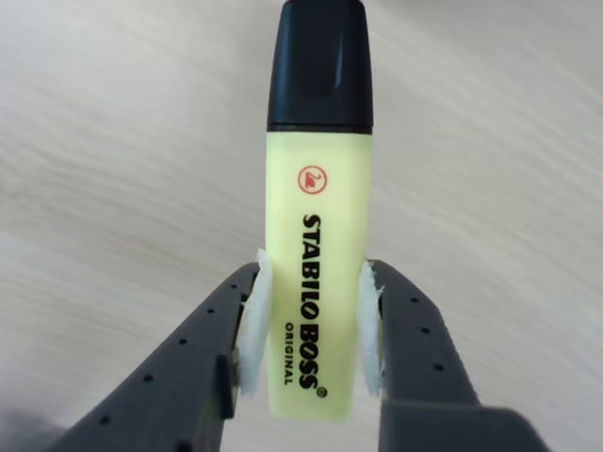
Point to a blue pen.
I'd need a view that shows the blue pen, and this one doesn't.
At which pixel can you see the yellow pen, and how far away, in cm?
319,236, 11 cm
